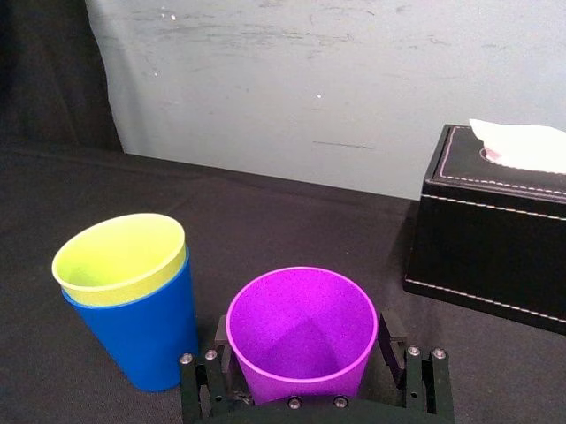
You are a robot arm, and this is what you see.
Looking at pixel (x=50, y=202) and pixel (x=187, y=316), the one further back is pixel (x=50, y=202).
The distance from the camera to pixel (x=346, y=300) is 170 millimeters.
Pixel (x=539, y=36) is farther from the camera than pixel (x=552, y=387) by 263 millimeters.
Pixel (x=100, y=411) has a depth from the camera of 199 millimeters.
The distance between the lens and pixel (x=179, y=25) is 703 millimeters.
